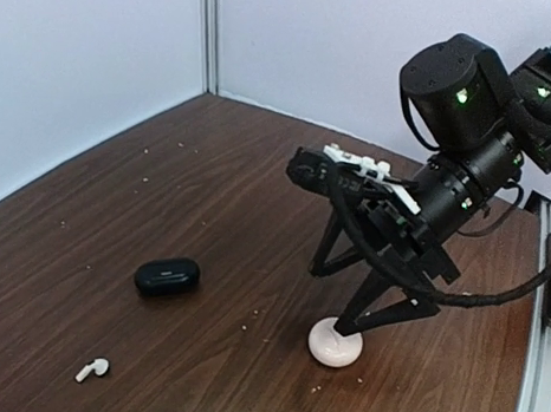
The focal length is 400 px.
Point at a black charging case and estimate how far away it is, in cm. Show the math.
Position in the image: (172, 276)
Endpoints: (135, 280), (198, 274)
Size in pixels = sqrt((198 - 135)^2 + (280 - 274)^2) = 63 px
Physical size: about 6.5 cm
Distance from the camera = focal length * physical size / size in pixels = 400 * 6.5 / 63 = 41.3 cm
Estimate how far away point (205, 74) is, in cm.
83.3
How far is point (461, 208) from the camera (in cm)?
26.3
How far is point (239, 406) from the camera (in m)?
0.318
